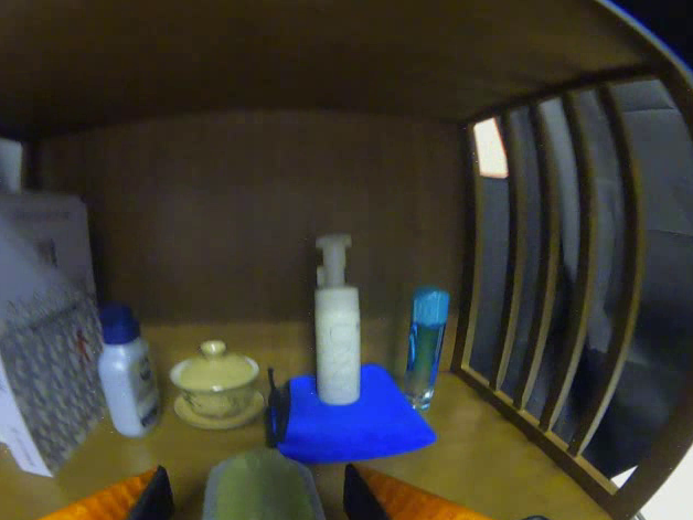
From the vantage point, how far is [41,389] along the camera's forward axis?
0.181 metres

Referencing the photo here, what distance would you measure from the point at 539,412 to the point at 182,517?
0.326 m

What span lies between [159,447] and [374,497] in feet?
0.747

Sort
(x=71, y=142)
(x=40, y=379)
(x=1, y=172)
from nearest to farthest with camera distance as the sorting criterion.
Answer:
(x=40, y=379), (x=1, y=172), (x=71, y=142)

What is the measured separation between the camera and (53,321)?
0.708ft

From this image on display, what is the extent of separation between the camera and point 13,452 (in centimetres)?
14.6

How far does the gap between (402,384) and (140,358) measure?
298mm

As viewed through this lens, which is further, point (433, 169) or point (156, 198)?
point (433, 169)

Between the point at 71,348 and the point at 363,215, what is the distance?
13.27 inches

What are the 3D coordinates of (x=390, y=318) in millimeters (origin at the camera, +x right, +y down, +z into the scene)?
(54, 78, 427)

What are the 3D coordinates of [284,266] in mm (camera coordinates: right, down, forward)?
(-67, 8, 391)

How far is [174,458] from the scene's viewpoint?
224 mm

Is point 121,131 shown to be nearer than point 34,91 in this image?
No

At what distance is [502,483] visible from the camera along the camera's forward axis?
0.708 ft

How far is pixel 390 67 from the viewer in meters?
0.270

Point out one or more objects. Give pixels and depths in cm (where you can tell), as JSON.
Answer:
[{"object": "blue cap", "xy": [119, 325], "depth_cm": 24.0}, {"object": "blue folded cloth", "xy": [350, 418], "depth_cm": 28.8}, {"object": "saucer", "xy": [217, 424], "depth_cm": 26.5}, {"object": "patterned box", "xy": [13, 332], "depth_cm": 16.1}, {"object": "wooden countertop", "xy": [488, 464], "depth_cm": 24.3}, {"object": "blue-capped clear bottle", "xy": [426, 345]}]

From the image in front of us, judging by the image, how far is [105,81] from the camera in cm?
21.9

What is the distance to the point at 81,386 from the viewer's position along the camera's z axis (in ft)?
0.786
